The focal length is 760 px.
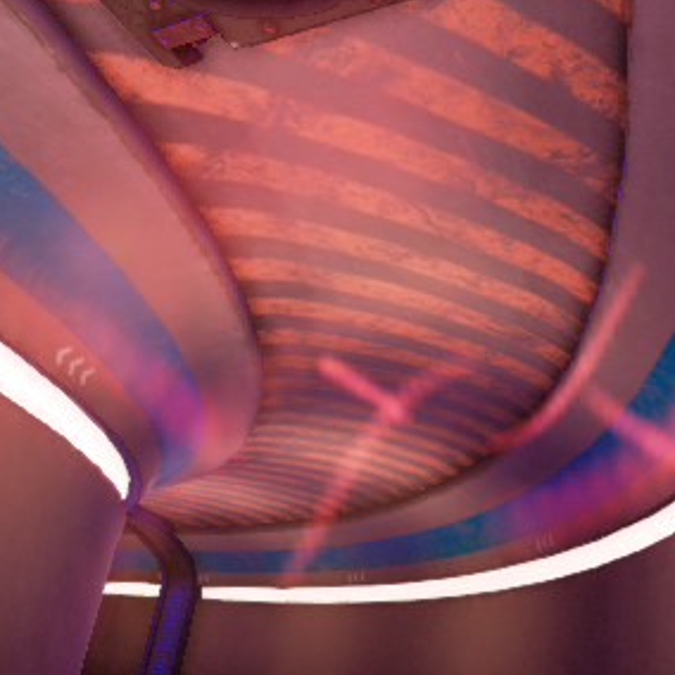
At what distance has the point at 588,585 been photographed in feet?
73.9

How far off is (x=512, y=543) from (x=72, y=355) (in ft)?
58.9

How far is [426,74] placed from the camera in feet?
39.3

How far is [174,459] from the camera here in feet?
88.2

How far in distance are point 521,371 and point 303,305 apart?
6.07 meters

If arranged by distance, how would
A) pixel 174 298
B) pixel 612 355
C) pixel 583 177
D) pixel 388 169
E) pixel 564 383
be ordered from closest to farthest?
pixel 583 177 → pixel 388 169 → pixel 612 355 → pixel 174 298 → pixel 564 383

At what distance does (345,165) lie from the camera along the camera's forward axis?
47.2ft

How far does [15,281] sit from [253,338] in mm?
6305

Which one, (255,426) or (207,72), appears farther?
(255,426)

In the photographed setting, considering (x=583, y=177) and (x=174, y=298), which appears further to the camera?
(x=174, y=298)

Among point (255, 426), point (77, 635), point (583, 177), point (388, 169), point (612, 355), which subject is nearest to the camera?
point (583, 177)

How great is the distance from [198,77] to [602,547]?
1790cm

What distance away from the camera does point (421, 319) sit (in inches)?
755

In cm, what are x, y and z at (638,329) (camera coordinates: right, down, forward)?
(610, -17, 1463)

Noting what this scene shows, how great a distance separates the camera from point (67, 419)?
18.7m

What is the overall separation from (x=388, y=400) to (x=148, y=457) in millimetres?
7284

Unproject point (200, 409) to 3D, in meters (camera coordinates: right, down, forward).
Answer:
(-3.74, 2.20, 23.05)

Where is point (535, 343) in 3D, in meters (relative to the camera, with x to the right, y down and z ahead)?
(5.03, 0.17, 18.57)

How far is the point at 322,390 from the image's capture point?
24500mm

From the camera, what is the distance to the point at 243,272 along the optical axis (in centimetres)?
1782

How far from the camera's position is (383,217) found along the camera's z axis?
15598 millimetres

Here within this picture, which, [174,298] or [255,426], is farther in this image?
[255,426]

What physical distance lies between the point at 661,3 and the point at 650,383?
9.41 meters
